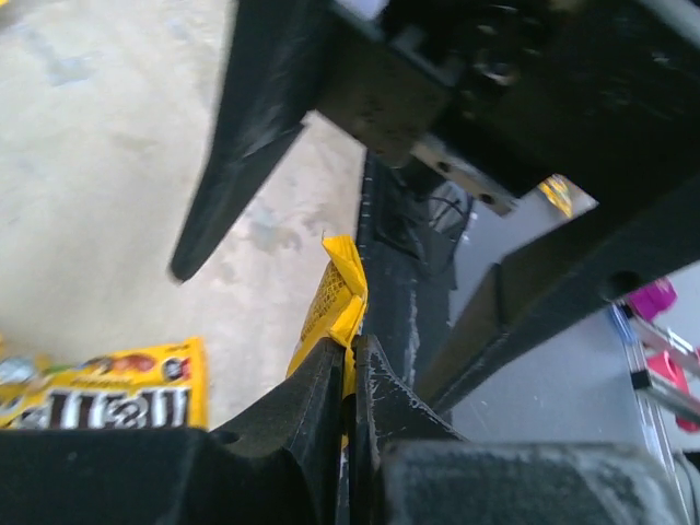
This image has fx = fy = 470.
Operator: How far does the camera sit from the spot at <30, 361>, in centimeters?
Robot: The distance between the lens and the spot at <30, 361> is 21.4 cm.
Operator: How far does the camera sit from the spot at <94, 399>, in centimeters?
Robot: The distance between the lens and the spot at <94, 399> is 23.0 cm.
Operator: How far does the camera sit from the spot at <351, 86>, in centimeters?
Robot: The distance between the lens and the spot at <351, 86> is 15.1 cm.
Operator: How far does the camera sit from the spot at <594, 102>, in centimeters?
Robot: The distance between the lens and the spot at <594, 102> is 10.7 cm.
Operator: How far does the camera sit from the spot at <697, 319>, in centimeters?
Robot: The distance between the lens and the spot at <697, 319> is 207.9 cm.
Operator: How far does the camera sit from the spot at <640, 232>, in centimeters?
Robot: The distance between the lens and the spot at <640, 232> is 10.4 cm.
